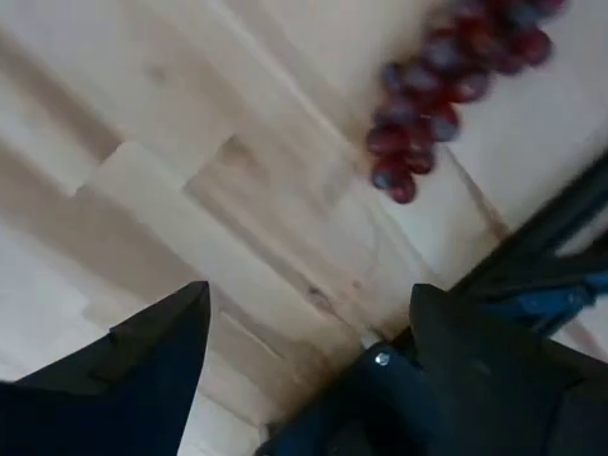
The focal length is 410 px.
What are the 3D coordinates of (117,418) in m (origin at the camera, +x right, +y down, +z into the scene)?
(-0.026, 0.027, 0.055)

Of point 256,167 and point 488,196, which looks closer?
point 256,167

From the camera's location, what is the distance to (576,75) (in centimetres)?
26.3

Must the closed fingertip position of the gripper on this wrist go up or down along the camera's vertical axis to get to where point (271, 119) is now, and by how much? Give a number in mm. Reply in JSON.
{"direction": "up", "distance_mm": 80}

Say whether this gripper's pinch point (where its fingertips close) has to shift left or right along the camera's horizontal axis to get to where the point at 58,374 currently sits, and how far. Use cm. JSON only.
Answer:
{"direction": "left", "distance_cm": 4.0}

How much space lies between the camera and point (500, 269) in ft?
0.916

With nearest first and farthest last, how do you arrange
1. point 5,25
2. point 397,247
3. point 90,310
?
1. point 5,25
2. point 90,310
3. point 397,247

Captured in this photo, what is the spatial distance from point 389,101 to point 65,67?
164 mm

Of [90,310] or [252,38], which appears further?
[90,310]

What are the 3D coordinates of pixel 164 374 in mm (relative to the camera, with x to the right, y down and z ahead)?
(-25, 26, 72)

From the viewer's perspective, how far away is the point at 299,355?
0.278 meters

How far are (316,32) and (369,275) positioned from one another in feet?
0.490

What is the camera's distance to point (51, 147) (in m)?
0.207

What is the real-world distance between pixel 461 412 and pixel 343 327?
195 millimetres

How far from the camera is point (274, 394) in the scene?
0.930 ft

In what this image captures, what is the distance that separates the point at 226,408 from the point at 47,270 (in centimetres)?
14.7

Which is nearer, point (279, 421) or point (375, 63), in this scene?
point (375, 63)

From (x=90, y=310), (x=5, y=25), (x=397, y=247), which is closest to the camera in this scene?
(x=5, y=25)

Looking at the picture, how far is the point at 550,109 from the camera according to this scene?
26.6 centimetres

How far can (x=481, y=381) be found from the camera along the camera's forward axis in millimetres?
79

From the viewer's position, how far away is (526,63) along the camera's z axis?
216mm

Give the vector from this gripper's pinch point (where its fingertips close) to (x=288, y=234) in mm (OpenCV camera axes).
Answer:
(-14, -16, 141)

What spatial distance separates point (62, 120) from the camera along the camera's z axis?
0.205m

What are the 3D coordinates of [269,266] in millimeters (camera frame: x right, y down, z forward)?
(-22, 24, 254)

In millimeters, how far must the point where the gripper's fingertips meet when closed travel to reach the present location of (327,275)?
156

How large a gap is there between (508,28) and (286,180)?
5.16 inches

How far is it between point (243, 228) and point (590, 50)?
238 millimetres
